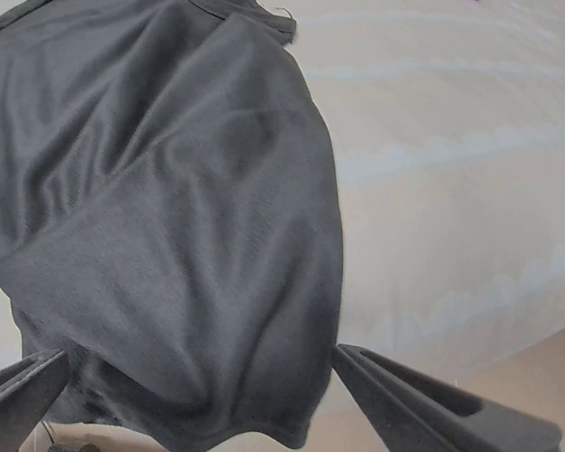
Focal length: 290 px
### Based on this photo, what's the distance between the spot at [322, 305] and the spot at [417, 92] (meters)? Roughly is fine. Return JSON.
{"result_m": 0.15}

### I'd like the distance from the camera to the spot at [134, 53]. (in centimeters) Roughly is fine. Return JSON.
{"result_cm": 15}

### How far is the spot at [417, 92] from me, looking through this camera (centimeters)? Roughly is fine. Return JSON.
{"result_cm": 18}

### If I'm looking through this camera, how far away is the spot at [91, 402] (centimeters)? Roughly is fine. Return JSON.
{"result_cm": 9}

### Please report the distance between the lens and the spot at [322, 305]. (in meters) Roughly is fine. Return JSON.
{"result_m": 0.11}

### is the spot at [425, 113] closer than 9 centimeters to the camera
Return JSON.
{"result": false}

